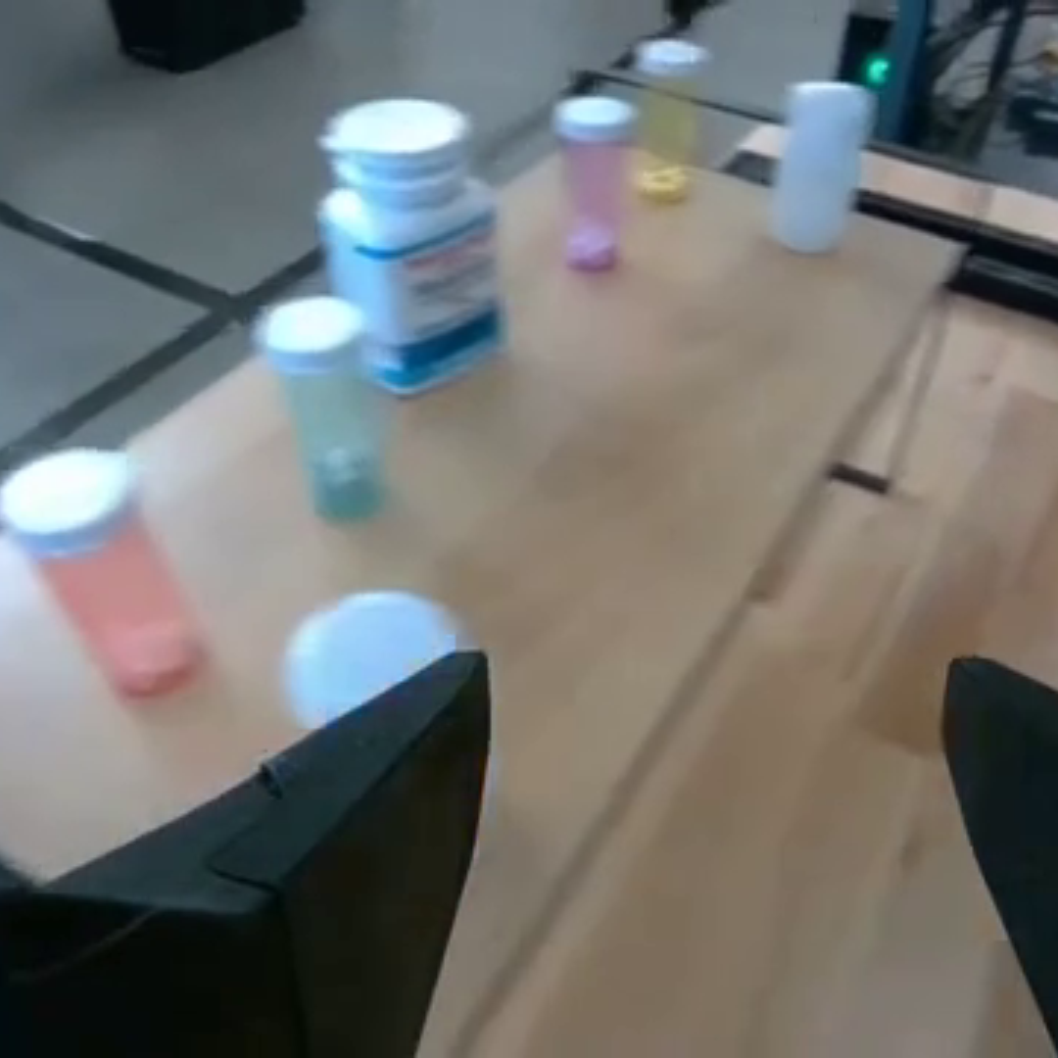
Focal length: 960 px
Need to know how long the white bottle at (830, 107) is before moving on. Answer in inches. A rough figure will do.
3 in.

